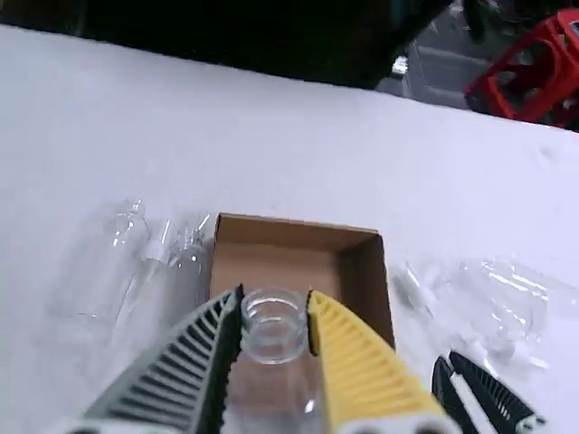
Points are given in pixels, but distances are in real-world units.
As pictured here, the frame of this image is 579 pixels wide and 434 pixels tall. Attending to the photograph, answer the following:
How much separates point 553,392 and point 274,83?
467mm

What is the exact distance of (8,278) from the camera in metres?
0.337

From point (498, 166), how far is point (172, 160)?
434 millimetres

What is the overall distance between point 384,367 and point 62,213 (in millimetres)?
363

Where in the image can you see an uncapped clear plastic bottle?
[272, 337]

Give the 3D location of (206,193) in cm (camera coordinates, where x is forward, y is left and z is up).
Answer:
(42.3, 8.7, 2.5)

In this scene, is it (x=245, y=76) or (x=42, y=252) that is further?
(x=245, y=76)

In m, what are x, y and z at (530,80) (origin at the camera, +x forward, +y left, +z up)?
(1.740, -1.018, 0.582)

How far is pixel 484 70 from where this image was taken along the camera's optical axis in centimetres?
199.8

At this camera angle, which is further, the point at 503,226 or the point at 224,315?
the point at 503,226

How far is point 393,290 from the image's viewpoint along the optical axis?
0.427 metres

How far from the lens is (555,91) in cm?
155.2

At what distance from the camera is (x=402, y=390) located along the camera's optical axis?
0.086 meters

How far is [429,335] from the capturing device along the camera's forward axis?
411 mm

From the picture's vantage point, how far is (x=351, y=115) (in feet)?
1.759

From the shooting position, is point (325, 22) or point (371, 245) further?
point (325, 22)

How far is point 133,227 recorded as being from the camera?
382 millimetres

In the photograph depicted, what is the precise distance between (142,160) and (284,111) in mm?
183
